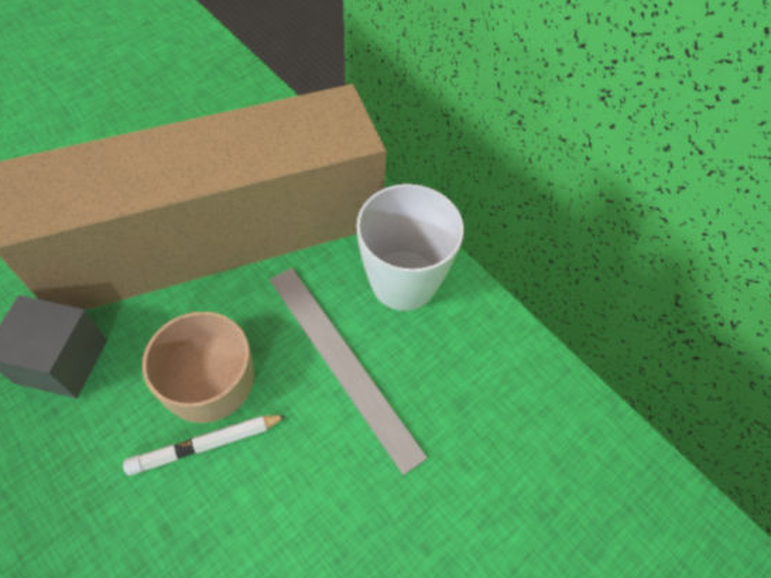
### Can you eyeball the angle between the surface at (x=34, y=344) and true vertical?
Approximately 90 degrees

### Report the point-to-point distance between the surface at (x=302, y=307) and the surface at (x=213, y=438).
Approximately 99 millimetres

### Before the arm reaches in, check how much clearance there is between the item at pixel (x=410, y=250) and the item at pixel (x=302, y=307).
Approximately 35 millimetres

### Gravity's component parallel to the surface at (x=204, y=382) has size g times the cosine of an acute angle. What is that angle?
Approximately 90 degrees

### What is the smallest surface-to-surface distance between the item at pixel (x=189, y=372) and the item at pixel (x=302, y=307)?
Approximately 37 millimetres

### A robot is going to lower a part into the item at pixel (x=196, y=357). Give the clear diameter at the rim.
Approximately 54 millimetres

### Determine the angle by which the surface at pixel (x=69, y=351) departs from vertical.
Approximately 1 degree

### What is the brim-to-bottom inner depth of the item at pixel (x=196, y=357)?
Approximately 26 millimetres

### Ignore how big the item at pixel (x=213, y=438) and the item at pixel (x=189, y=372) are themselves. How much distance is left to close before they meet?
Approximately 7 millimetres

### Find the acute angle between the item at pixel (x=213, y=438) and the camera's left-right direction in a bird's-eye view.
Approximately 19 degrees

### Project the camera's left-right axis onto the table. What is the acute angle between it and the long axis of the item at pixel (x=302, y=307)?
Approximately 56 degrees

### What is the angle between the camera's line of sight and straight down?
Approximately 30 degrees

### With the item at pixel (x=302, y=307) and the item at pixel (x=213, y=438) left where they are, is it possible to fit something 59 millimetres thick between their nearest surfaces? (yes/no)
No

